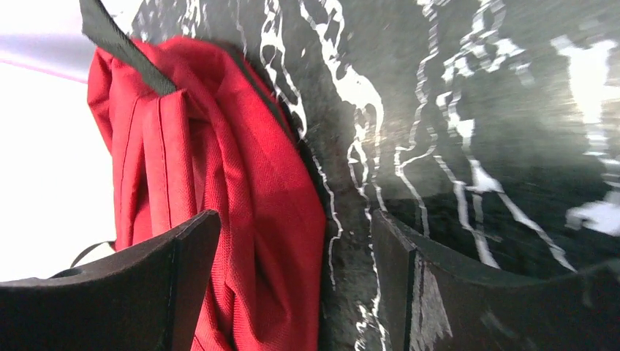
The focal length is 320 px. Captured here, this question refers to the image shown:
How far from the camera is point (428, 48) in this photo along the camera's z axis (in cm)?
12.0

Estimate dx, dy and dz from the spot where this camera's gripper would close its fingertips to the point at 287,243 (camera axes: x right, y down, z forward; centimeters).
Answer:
(-0.5, 1.7, 2.1)

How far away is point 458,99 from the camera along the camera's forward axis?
0.114m

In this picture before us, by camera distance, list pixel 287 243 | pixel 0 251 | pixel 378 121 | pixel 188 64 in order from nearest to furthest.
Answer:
pixel 378 121 < pixel 287 243 < pixel 188 64 < pixel 0 251

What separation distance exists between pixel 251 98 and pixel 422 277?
0.453ft

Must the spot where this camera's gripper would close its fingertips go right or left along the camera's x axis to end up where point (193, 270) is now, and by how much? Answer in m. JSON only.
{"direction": "left", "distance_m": 0.034}

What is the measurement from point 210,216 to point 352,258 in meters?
0.082

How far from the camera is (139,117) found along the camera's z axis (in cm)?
20.6

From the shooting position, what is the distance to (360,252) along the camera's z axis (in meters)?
0.169

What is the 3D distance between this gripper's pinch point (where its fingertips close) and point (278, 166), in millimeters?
34

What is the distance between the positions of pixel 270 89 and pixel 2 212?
0.731 meters

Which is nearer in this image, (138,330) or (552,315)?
(552,315)

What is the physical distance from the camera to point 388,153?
0.469 ft

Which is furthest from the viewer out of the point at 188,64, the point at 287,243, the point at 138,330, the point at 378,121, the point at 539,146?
the point at 188,64

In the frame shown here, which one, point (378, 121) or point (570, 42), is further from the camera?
point (378, 121)

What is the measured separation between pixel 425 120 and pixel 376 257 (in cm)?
6.1

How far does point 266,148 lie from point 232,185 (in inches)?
1.07

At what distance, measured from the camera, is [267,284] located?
6.51 inches

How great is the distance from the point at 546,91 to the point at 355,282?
0.415ft

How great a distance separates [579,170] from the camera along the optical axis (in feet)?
0.300

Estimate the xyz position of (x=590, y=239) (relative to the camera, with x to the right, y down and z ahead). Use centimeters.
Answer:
(8.2, 1.8, 9.2)

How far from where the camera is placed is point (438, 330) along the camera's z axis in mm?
73

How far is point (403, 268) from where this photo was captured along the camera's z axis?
0.097 m

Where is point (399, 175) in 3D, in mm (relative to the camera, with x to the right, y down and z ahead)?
(39, -2, 140)

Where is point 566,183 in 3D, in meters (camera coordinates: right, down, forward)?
(0.077, 0.002, 0.094)

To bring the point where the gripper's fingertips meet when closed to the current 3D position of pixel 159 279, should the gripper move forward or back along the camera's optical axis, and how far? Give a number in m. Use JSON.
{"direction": "back", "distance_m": 0.062}

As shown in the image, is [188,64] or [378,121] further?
[188,64]
